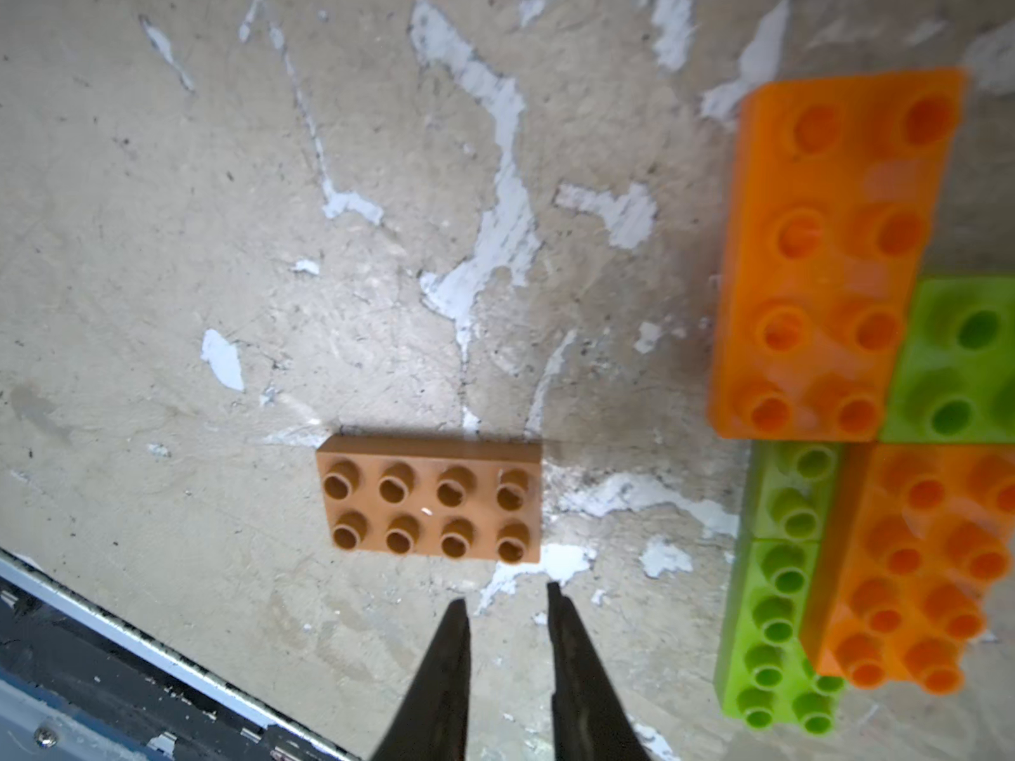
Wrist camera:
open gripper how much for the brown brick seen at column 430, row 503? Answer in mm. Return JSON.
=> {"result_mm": 33}
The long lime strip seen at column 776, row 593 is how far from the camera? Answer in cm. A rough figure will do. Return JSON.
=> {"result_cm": 11}
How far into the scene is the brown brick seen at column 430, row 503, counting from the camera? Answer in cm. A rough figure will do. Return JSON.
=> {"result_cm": 12}
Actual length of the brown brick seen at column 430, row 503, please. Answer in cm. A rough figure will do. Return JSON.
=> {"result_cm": 6}
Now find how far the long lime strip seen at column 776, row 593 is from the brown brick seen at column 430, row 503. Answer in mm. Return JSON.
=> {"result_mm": 95}
